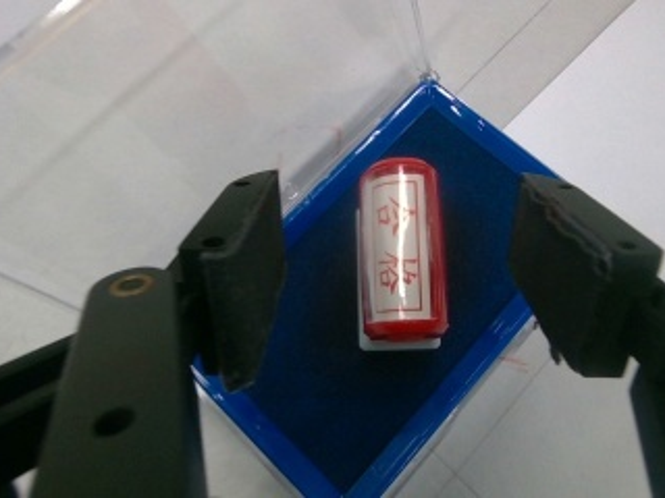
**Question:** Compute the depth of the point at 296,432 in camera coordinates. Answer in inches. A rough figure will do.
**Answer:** 5 in

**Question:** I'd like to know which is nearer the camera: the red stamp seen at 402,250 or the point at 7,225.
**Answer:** The red stamp seen at 402,250

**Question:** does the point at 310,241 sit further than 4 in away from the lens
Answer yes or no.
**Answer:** Yes

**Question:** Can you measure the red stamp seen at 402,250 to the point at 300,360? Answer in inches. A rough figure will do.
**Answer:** 2 in

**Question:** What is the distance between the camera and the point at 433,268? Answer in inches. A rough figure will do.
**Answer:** 5 in

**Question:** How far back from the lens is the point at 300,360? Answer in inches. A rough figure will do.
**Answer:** 6 in

